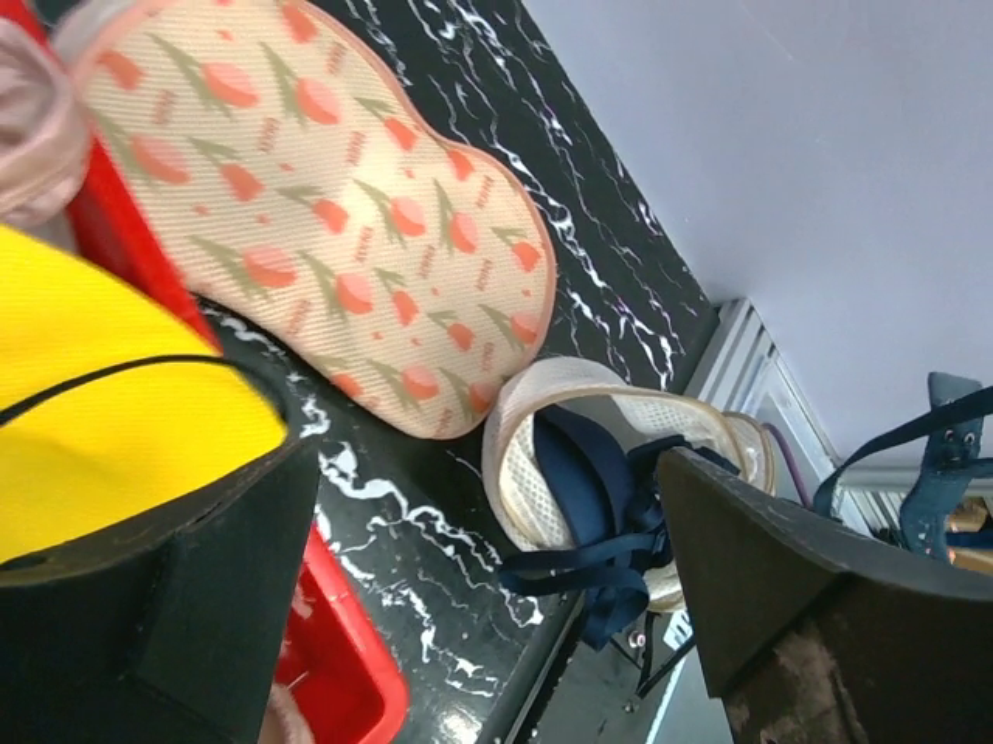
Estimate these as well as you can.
The axial distance from the jaws to the dark strap at pixel column 33, row 402 is 1.5in.
To line the gripper up with the bag at pixel column 197, row 496, it needs to move 1.9in left.
Looking through the camera, the bag at pixel column 197, row 496 is about 4.0in away.
